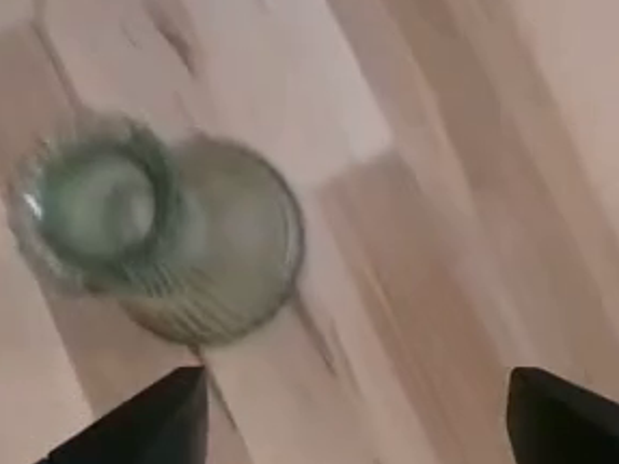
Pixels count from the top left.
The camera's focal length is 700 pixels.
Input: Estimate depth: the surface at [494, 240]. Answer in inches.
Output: Approximately 8.9 in.
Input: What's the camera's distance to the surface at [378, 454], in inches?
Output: 8.9 in from the camera.
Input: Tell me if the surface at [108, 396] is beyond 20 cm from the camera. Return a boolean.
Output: true
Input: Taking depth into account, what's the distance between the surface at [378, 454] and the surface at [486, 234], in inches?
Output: My estimate is 3.1 in.
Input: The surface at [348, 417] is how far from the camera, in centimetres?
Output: It's about 22.7 cm away.
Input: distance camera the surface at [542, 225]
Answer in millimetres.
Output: 226 mm.
